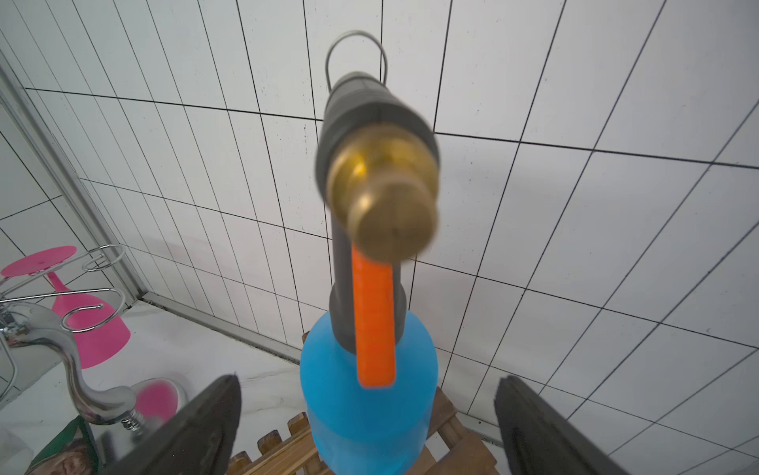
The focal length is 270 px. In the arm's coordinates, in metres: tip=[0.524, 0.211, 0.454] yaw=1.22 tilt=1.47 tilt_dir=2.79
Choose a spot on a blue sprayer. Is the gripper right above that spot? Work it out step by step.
Blue sprayer: at (329, 391)
Where the gripper would land: (370, 389)
Offset right in the picture ≈ -0.022 m
Offset up in the picture ≈ 0.032 m
Picture right, in the arm's axes = (cos(yaw), sin(yaw)) = (cos(1.22), sin(1.22)) = (0.344, 0.939)
Picture up, in the arm's axes = (-sin(yaw), cos(yaw)) = (-0.939, 0.344)
Move = offset right × picture right + offset up × picture up = -0.022 × (0.344, 0.939) + 0.032 × (-0.939, 0.344) = (-0.038, -0.010) m
Goal = tip + move = (0.524, 0.211) + (-0.038, -0.010) = (0.486, 0.201) m
Length of the move = √((-0.038)² + (-0.010)²) = 0.039 m
Lined up (within 0.02 m)? 0.039 ≥ 0.02, so no
